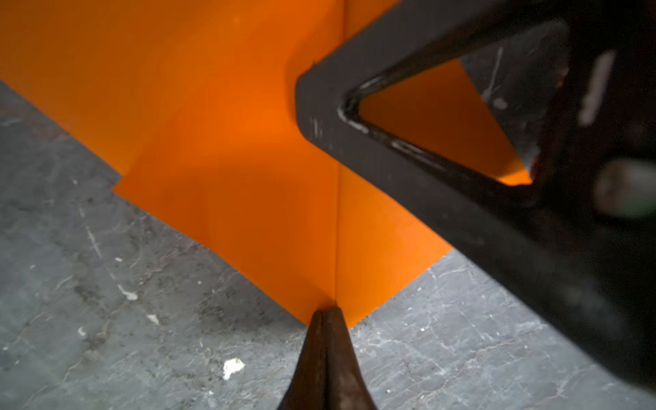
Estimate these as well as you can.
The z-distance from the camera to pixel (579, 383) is 114 mm.
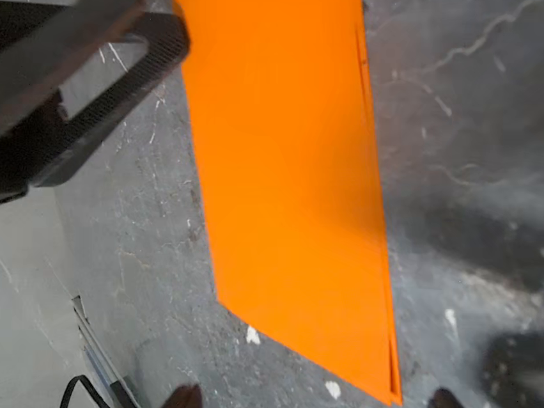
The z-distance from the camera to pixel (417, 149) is 93 mm.
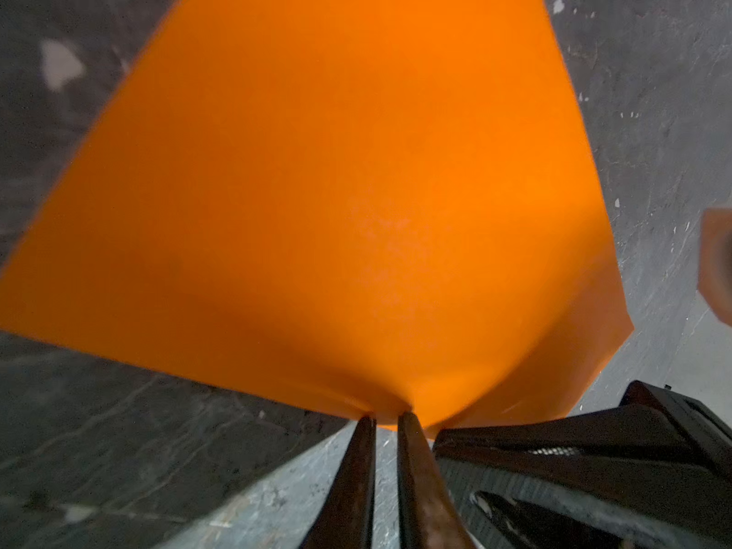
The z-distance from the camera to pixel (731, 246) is 75 mm.
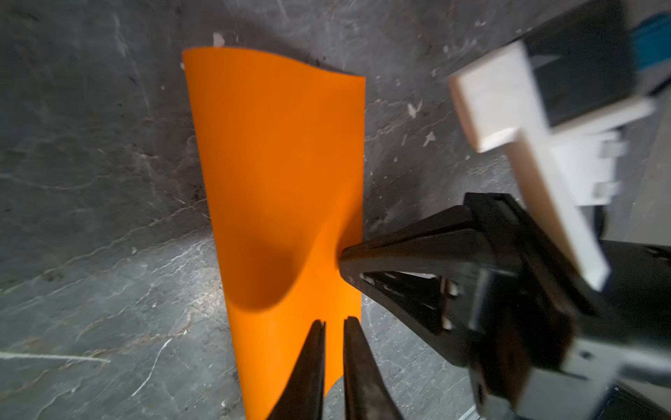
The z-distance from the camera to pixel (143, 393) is 120 mm.
